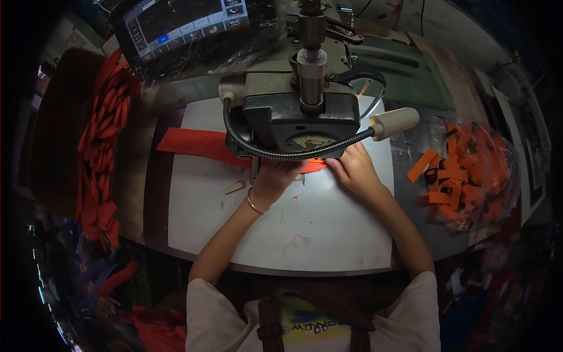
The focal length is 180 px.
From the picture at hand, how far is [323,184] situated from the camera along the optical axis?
365mm

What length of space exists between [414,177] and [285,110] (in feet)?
1.163

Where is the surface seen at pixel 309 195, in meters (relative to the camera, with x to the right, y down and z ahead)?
(0.042, 0.037, 0.362)

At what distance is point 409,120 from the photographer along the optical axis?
0.150 metres

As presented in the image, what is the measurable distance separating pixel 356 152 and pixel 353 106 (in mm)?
182

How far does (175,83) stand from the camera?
0.457 m

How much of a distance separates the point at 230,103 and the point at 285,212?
0.248 m

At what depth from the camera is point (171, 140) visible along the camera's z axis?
1.276 feet

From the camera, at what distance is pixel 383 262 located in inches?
12.37

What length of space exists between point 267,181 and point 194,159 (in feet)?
0.736

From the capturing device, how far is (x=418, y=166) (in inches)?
13.27

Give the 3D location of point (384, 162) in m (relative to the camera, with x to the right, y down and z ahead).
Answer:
(0.209, -0.034, 0.355)

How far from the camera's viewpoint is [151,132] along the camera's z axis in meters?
0.442

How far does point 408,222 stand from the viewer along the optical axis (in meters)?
0.285

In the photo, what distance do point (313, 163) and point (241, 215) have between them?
0.172 metres

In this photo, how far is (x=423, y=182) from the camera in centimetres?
35.2

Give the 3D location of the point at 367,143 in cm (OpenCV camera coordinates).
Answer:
(17.4, -7.5, 36.7)
